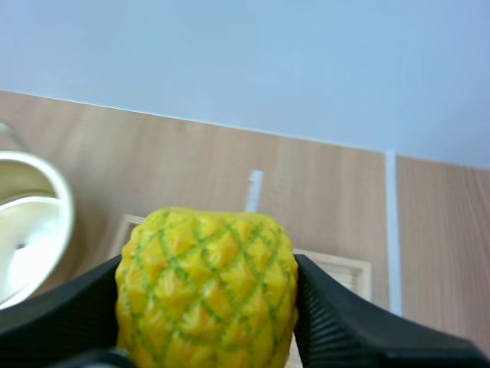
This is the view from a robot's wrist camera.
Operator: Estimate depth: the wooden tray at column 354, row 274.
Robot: 32.9 centimetres
